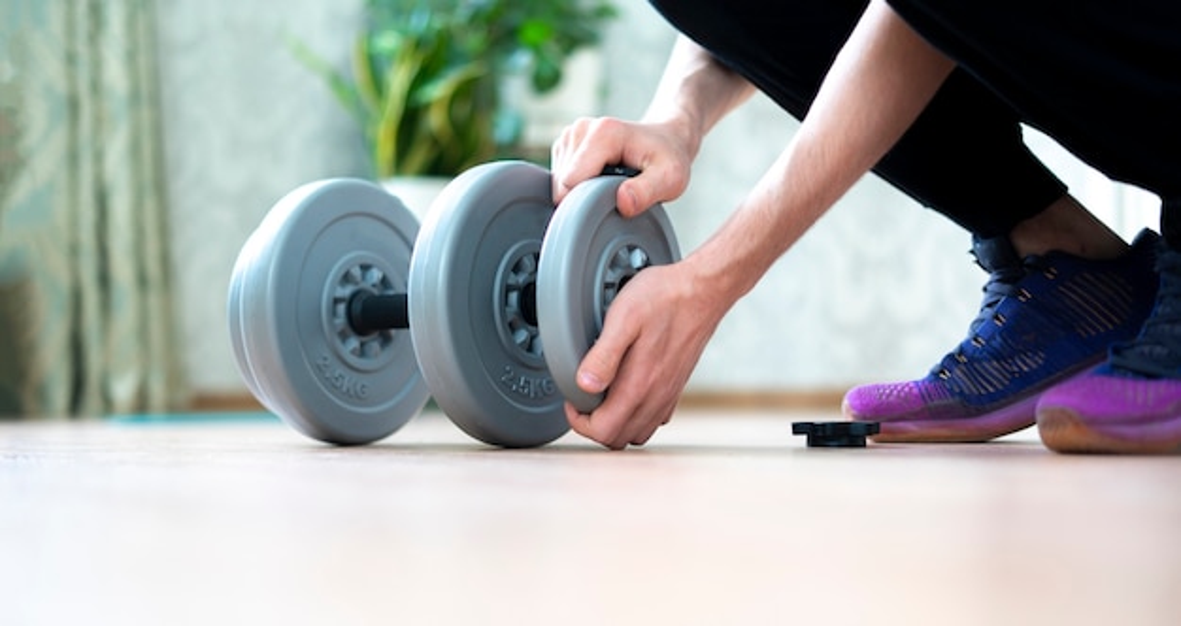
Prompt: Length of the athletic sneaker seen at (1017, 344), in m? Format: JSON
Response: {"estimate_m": 0.25}

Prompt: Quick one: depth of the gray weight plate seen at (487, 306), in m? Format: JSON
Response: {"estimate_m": 1.54}

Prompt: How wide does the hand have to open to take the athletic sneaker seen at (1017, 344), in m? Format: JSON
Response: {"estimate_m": 0.12}

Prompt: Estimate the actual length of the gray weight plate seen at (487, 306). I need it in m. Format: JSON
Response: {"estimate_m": 0.19}

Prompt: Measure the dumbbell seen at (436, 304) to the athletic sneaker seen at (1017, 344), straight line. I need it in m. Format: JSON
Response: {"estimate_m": 0.43}

